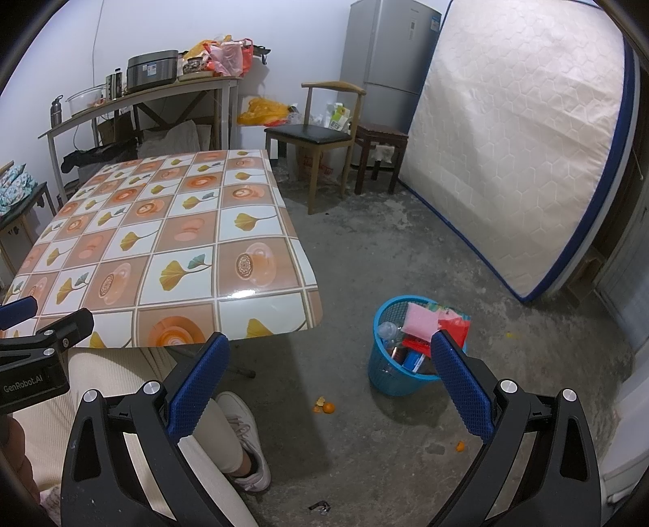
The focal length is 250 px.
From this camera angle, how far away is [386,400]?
617mm

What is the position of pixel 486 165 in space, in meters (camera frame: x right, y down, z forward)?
(0.860, -0.555, 1.103)

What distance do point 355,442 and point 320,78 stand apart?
2.561 metres

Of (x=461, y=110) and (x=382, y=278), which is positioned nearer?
(x=382, y=278)

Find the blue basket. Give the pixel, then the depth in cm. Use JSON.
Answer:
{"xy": [390, 377], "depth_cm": 54.8}

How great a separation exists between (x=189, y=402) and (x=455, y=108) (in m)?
1.788

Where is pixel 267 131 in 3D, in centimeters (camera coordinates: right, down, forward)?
(-34.8, -73.5, 119.2)

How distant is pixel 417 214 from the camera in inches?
58.61

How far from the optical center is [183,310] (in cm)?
22.6

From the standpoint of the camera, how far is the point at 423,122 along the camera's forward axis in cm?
152.7

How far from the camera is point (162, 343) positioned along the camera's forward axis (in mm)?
201

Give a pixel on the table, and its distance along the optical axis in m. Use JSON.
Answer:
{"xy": [170, 251], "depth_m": 0.284}

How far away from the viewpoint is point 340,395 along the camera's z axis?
620mm

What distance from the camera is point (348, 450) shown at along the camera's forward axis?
501mm

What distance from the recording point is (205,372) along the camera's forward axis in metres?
0.082

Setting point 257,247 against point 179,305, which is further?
point 257,247

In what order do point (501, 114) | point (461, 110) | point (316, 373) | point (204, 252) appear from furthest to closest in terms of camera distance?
point (461, 110) → point (501, 114) → point (316, 373) → point (204, 252)

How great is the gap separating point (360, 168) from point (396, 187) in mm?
443

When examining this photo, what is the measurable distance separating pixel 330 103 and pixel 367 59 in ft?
2.191
